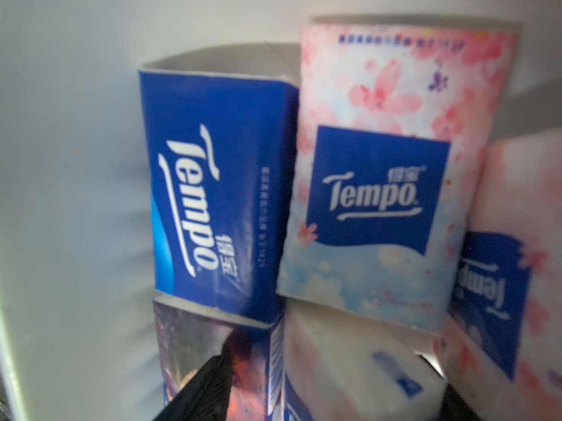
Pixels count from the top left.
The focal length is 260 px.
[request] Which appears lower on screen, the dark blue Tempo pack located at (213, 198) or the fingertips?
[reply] The fingertips are lower in the frame.
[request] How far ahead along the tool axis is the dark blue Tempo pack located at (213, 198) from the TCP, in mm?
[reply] Roughly 5 mm.
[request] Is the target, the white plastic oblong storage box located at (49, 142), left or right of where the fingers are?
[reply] Looks like left.
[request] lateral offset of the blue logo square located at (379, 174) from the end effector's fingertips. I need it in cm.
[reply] Roughly 1.6 cm right for the blue logo square located at (379, 174).
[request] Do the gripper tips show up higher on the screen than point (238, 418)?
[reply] Yes.
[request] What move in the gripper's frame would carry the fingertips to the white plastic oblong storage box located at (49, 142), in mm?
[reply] In gripper coordinates, the offset from the fingertips to the white plastic oblong storage box located at (49, 142) is 70 mm left, 74 mm up and 5 mm forward.
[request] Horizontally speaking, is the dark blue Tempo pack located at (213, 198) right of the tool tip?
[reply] no
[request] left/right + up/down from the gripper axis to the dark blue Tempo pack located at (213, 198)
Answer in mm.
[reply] In the tool frame, pointing the fingers straight at the dark blue Tempo pack located at (213, 198) calls for a shift of 29 mm left and 60 mm up.
